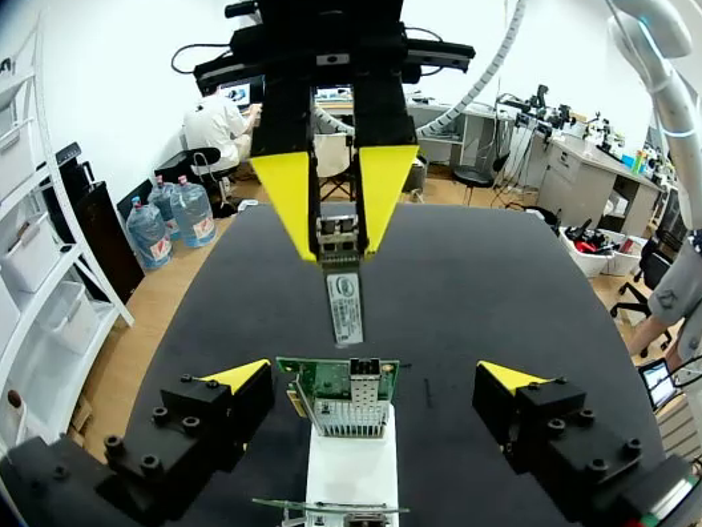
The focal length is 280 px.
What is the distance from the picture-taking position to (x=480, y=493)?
0.173m

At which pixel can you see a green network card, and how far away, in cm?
(339, 391), 16.0 cm

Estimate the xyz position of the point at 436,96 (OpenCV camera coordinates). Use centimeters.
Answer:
(82.1, -166.3, 232.8)

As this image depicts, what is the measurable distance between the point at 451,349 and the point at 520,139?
261.9 centimetres

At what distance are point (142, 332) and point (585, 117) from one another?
3829mm

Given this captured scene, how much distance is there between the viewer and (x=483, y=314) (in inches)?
13.54

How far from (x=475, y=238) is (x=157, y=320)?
1563mm

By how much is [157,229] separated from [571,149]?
2.753 meters

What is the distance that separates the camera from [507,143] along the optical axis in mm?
2072

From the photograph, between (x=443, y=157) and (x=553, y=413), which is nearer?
(x=553, y=413)

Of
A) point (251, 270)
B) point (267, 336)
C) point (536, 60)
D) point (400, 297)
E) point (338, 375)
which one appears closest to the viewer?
point (338, 375)

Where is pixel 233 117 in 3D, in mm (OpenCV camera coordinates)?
(-936, -1124, 1834)

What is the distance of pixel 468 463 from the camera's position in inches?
7.86

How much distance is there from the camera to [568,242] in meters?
1.397

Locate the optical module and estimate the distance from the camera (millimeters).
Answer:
[347,301], 106 millimeters

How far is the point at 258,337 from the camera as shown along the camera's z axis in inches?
12.94

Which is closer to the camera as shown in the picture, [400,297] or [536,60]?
[400,297]

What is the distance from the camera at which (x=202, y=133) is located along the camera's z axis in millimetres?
1738

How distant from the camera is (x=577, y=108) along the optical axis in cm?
194.0
